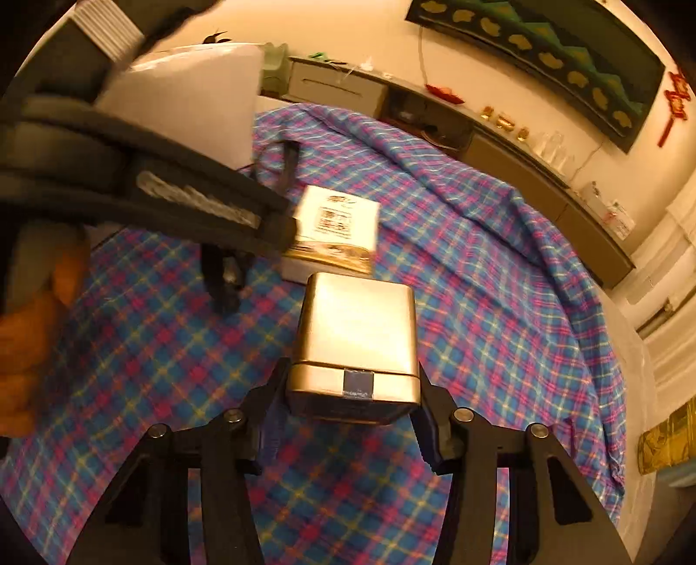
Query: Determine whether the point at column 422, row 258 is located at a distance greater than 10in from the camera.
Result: No.
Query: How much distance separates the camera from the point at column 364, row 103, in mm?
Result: It's roughly 1114mm from the lens.
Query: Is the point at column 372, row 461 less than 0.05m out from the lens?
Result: No.
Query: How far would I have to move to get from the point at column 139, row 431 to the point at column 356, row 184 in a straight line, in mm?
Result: Straight line: 253mm.
